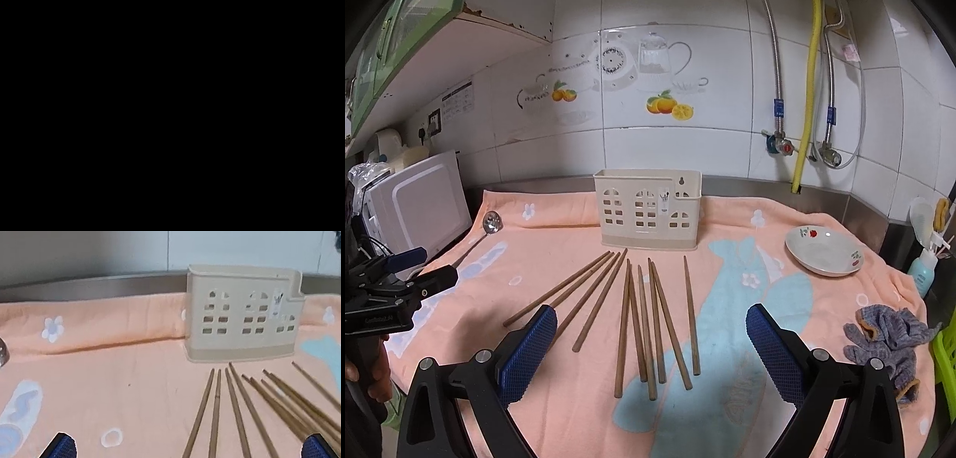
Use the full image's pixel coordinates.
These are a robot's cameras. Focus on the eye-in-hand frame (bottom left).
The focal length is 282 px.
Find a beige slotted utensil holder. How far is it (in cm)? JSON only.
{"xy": [243, 320], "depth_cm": 41.7}
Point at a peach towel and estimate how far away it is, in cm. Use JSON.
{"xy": [118, 382], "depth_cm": 38.7}
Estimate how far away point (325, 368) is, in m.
0.443
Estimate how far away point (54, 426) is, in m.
0.304
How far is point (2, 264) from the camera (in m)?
0.402
